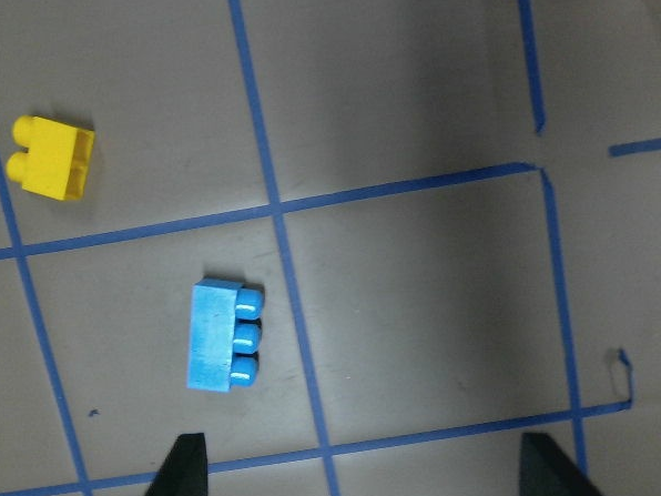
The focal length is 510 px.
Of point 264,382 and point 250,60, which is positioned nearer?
point 250,60

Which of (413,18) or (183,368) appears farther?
(183,368)

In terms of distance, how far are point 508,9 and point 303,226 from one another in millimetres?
249

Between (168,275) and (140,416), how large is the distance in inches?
5.51

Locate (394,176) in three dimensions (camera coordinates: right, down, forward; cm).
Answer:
(5.6, -6.2, 44.8)

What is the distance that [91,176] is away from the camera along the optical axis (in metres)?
0.451

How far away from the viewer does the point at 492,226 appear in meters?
0.453

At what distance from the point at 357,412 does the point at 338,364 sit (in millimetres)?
50

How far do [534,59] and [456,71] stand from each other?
6.5cm

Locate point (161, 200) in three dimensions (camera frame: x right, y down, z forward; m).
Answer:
(-0.149, -0.042, 0.453)

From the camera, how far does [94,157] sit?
0.449 m

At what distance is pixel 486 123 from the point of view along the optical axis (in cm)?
44.0

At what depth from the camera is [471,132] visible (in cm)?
44.1

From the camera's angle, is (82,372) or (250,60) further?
(82,372)

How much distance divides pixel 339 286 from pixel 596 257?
0.229 m

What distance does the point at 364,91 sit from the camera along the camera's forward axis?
437 mm

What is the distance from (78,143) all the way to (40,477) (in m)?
0.324

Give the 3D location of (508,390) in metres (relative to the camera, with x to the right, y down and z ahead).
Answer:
(0.165, 0.132, 0.475)

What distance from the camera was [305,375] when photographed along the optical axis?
1.559ft

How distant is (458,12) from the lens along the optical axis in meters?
0.427

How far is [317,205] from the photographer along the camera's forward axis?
452 millimetres
